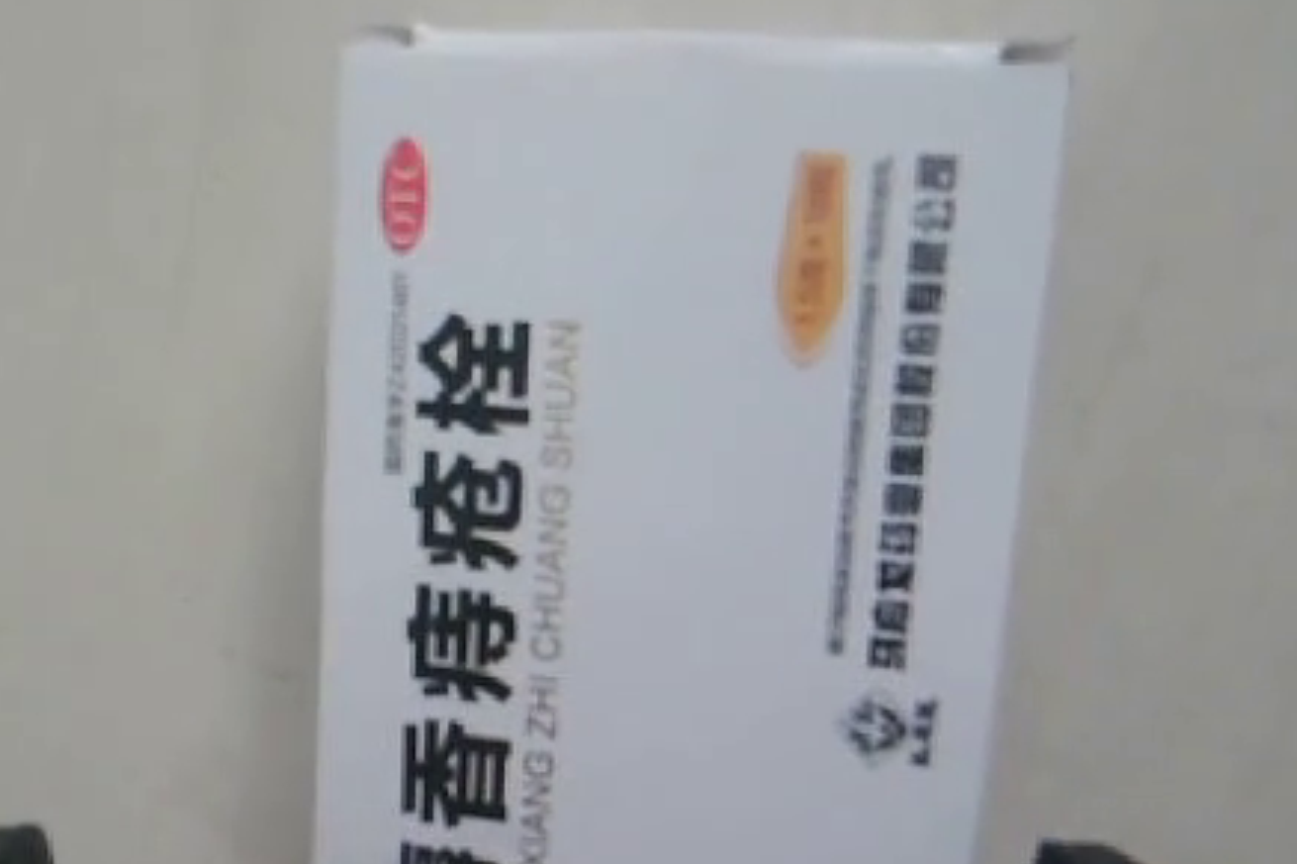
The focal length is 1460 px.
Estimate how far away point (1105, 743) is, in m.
0.147
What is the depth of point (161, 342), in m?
0.162
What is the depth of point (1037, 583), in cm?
14.6
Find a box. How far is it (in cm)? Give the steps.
Location: (687, 304)
Edge pixels: (323, 675), (993, 701)
Apparent size = sqrt((993 - 323)^2 + (701 - 675)^2) = 671 px
True size ≈ 5.7 cm
Distance = focal length * true size / apparent size = 1460 * 5.7 / 671 = 12.4 cm
